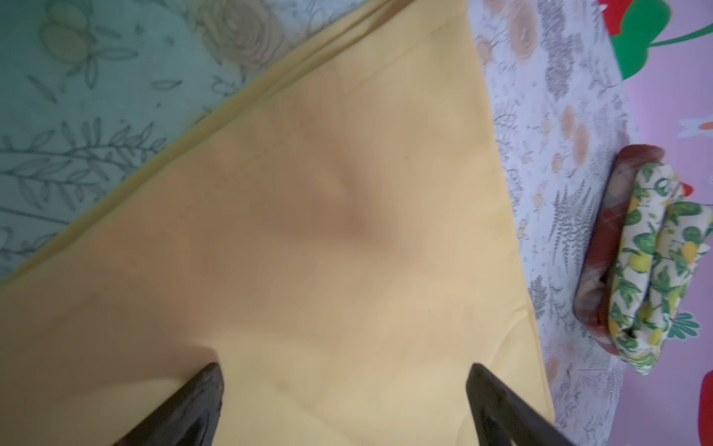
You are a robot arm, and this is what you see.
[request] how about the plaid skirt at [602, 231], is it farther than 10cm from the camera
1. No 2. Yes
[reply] 2
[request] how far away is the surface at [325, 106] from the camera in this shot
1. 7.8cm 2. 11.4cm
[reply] 2
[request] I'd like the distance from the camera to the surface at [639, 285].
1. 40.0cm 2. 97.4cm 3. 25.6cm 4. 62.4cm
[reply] 3
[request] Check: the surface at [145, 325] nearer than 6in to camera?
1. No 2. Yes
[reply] 2
